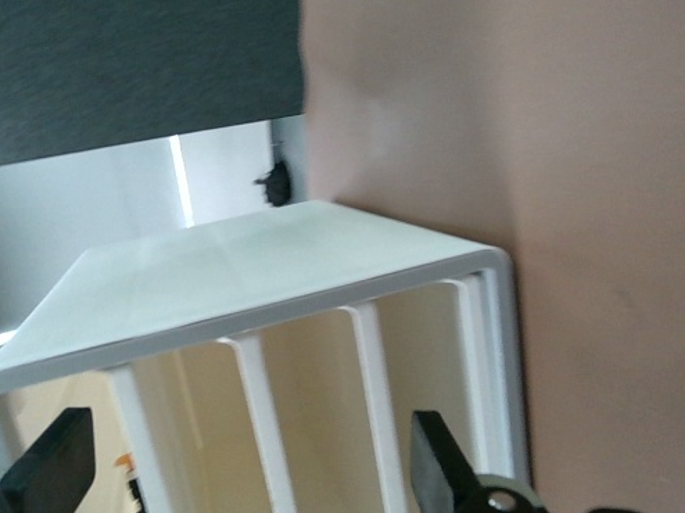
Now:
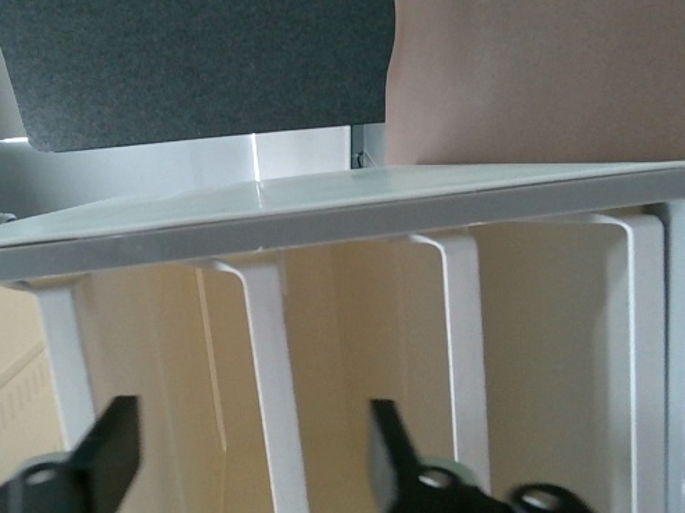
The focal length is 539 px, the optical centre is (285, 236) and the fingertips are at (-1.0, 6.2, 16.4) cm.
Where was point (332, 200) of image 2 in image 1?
[287, 291]
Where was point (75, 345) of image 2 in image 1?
[136, 402]
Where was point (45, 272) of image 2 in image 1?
[117, 361]
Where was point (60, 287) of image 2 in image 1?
[122, 366]
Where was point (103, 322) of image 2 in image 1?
[143, 380]
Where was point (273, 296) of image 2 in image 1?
[257, 354]
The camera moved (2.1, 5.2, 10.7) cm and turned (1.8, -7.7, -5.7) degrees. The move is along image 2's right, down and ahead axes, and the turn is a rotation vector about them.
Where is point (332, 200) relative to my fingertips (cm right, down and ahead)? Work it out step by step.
Same point in image 1: (287, 291)
Lens distortion: small
With the camera's turn undone = (287, 291) rotated by (-1.8, 7.7, 5.7) degrees = (354, 312)
Parallax in y = 312 - 200 = 112 px
Pixels from centre = 312 - 236 = 76 px
Depth = (focal length × move down - pixels from centre × move ahead) / parallax = (539 × 5.2 - 76 × 10.7) / 112 = (2802.8 - 813.2) / 112 = 1989.6 / 112 = 17.8 cm
Right of the camera = (x - centre x) × depth / focal length = (332 - 285) × 17.8 / 539 = 1.6 cm
Down from the camera = (y - centre y) × depth / focal length = (200 - 236) × 17.8 / 539 = -1.2 cm
From the fingertips = (right, down, depth) - fingertips = (1.6, -1.2, 17.8) - (-1.0, 6.2, 16.4) = (2.6, -7.4, 1.4) cm
Between the fingers? no
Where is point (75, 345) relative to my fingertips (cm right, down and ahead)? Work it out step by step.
Same point in image 1: (136, 402)
Lens distortion: small
With the camera's turn undone = (136, 402) rotated by (-1.8, 7.7, 5.7) degrees = (194, 404)
Parallax in x = 194 - 75 = 119 px
Pixels from centre = 194 - 285 = -91 px
Depth = (focal length × move right - pixels from centre × move ahead) / parallax = (539 × 2.1 - (-91) × 10.7) / 119 = (1131.9 - (-973.7)) / 119 = 2105.6 / 119 = 17.7 cm
Right of the camera = (x - centre x) × depth / focal length = (75 - 285) × 17.7 / 539 = -6.9 cm
Down from the camera = (y - centre y) × depth / focal length = (345 - 236) × 17.7 / 539 = 3.6 cm
From the fingertips = (right, down, depth) - fingertips = (-6.9, 3.6, 17.7) - (-1.0, 6.2, 16.4) = (-5.9, -2.6, 1.3) cm
Between the fingers? no
